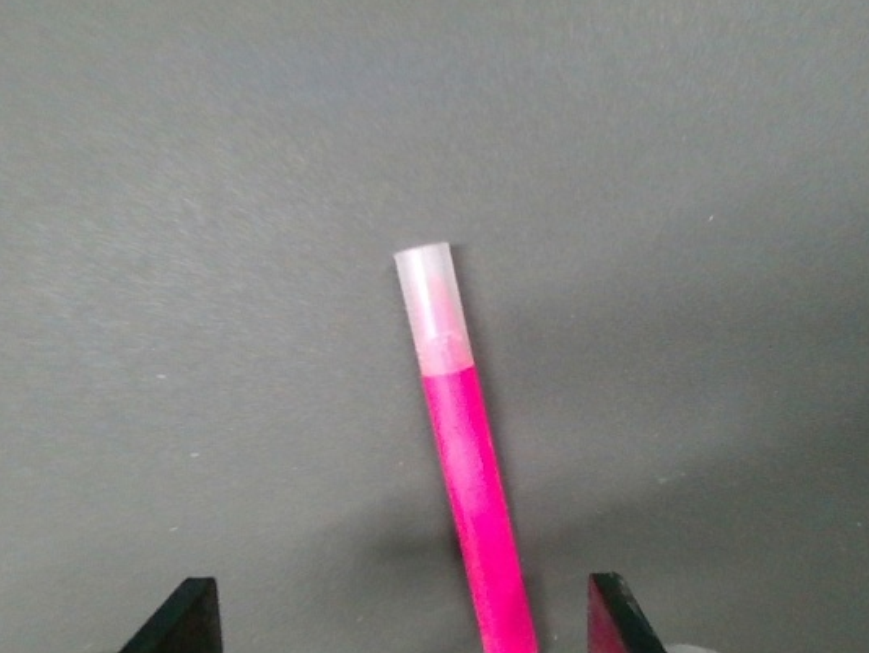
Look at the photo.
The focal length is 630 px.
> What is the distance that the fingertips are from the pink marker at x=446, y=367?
about 6.9 cm
